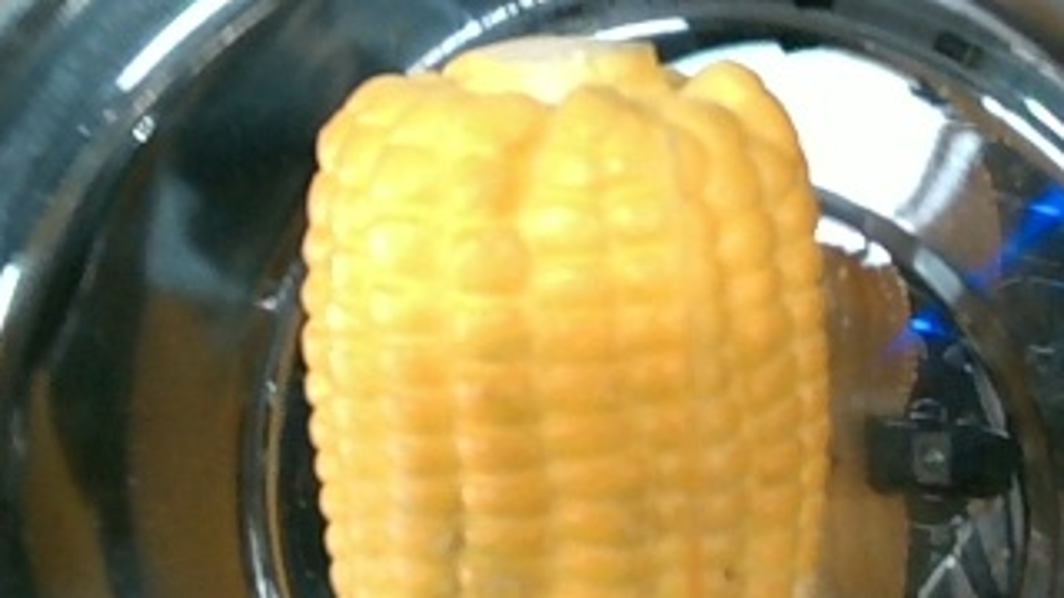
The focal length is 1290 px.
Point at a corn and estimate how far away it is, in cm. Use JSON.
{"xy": [563, 303], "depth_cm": 10.5}
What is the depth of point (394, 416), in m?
0.108
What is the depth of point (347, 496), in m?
0.113
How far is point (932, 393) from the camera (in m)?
0.255
